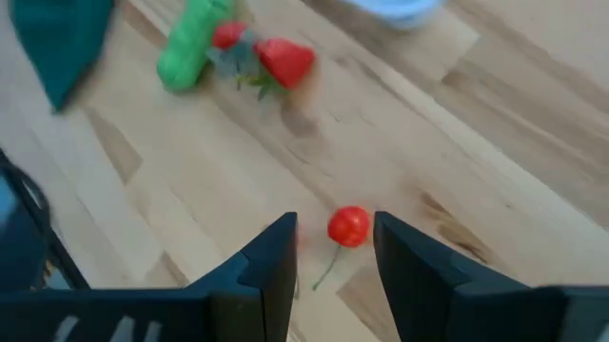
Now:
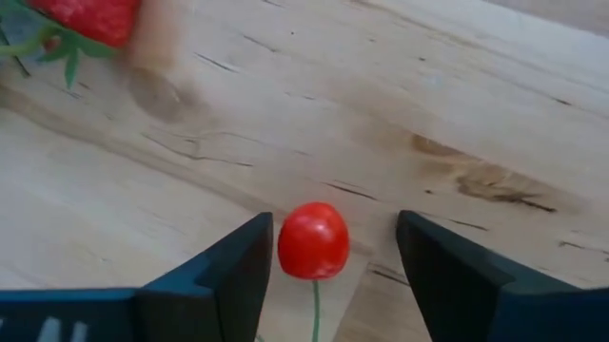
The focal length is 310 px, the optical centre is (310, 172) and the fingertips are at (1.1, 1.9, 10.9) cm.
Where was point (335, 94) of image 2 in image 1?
[392, 157]
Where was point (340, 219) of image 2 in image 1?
[367, 219]
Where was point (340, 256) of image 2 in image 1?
[362, 238]
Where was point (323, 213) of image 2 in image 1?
[359, 213]
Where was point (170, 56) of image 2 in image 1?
[310, 102]
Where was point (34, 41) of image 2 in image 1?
[250, 73]
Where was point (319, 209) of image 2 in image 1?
[357, 210]
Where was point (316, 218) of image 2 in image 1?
[355, 214]
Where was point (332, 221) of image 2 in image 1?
[362, 218]
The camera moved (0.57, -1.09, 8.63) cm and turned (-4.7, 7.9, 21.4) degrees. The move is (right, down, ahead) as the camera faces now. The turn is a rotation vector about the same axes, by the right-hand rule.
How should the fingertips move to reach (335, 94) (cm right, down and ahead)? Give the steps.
Match in image 1: (392, 157)
Lens distortion: small
With the camera's turn undone = (392, 157) rotated by (4.7, -7.9, -21.4) degrees = (334, 112)
Shift in y = 112 - 94 = 18 px
Pixels from centre = 112 - 172 = -60 px
Depth = (focal length × move down - pixels from centre × move ahead) / shift = (310 × (-1.09) - (-60) × 8.63) / 18 = (-337.9 - (-517.8)) / 18 = 179.9 / 18 = 10.0 cm
Right of the camera = (x - centre x) × depth / focal length = (335 - 310) × 10.0 / 310 = 0.8 cm
Down from the camera = (y - centre y) × depth / focal length = (94 - 172) × 10.0 / 310 = -2.5 cm
From the fingertips = (right, down, depth) - fingertips = (0.8, -2.5, 10.0) - (1.1, 1.9, 10.9) = (-0.3, -4.4, -0.9) cm
Between the fingers? no
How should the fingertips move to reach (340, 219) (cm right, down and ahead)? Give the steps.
Match in image 1: (367, 219)
Lens distortion: small
With the camera's turn undone = (367, 219) rotated by (4.7, -7.9, -21.4) degrees = (333, 178)
Shift in y = 178 - 219 = -41 px
Pixels from centre = 178 - 172 = 6 px
Depth = (focal length × move down - pixels from centre × move ahead) / shift = (310 × (-1.09) - 6 × 8.63) / (-41) = (-337.9 - 51.78) / (-41) = -389.68 / (-41) = 9.5 cm
Right of the camera = (x - centre x) × depth / focal length = (340 - 310) × 9.5 / 310 = 0.9 cm
Down from the camera = (y - centre y) × depth / focal length = (219 - 172) × 9.5 / 310 = 1.4 cm
From the fingertips = (right, down, depth) - fingertips = (0.9, 1.4, 9.5) - (1.1, 1.9, 10.9) = (-0.2, -0.5, -1.4) cm
Between the fingers? yes
